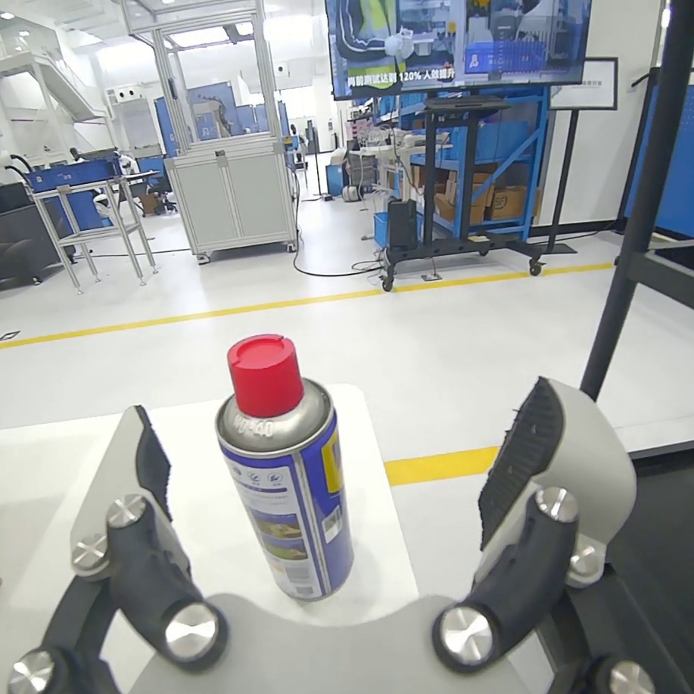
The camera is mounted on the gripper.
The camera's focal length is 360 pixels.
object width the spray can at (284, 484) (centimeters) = 5.7
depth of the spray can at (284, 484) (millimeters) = 177
